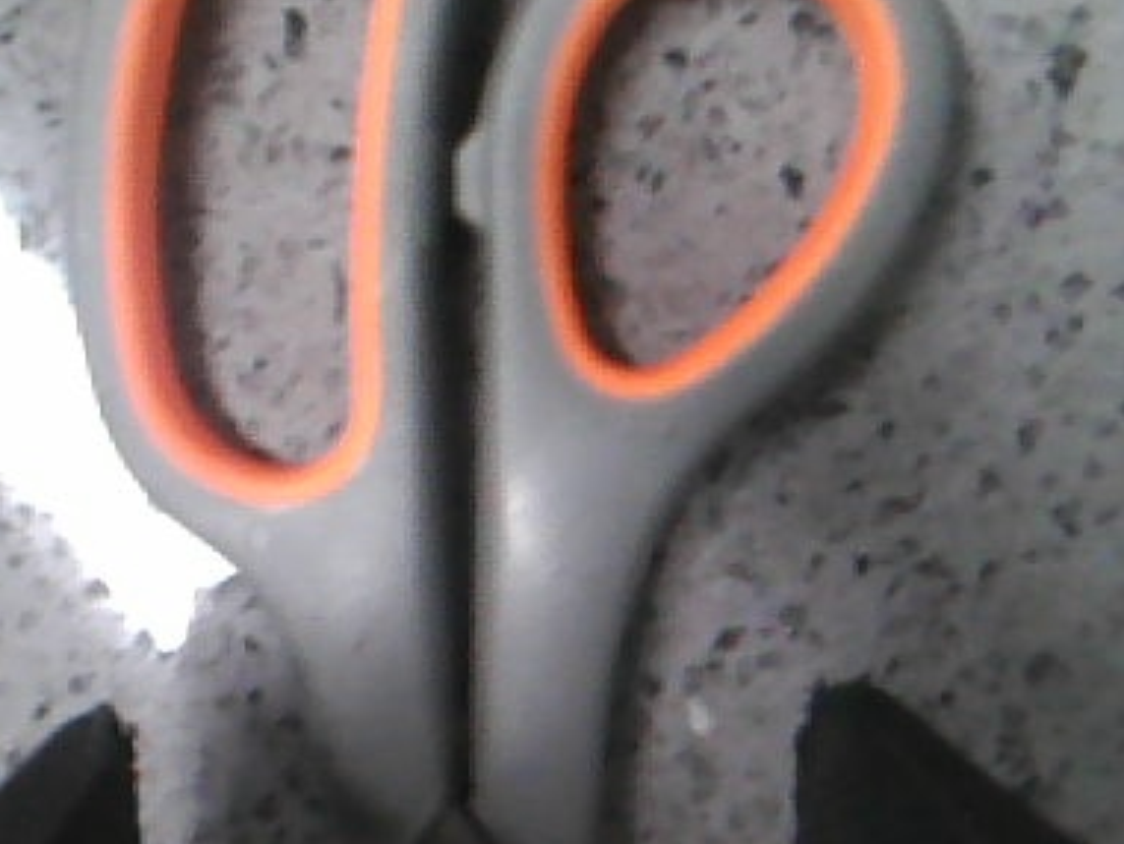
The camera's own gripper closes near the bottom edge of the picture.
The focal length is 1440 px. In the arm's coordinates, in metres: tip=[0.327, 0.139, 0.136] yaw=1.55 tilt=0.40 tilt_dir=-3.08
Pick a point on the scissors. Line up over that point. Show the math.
Scissors: at (452, 630)
Going straight down, the gripper lands at: (492, 774)
Error right in the image: about -0.003 m
Error up in the image: about 0.013 m
Image right, in the arm's axes = (cos(yaw), sin(yaw)) = (cos(1.55), sin(1.55)) = (0.021, 1.000)
Image up, in the arm's axes = (-sin(yaw), cos(yaw)) = (-1.000, 0.021)
Move = error right * image right + error up * image up = -0.003 * (0.021, 1.000) + 0.013 * (-1.000, 0.021) = (-0.013, -0.003) m
Target = tip + move = (0.327, 0.139) + (-0.013, -0.003) = (0.314, 0.136) m
Length of the move = sqrt((-0.013)^2 + (-0.003)^2) = 0.013 m
Already lined up (within 0.02 m)? 0.013 < 0.02, so yes
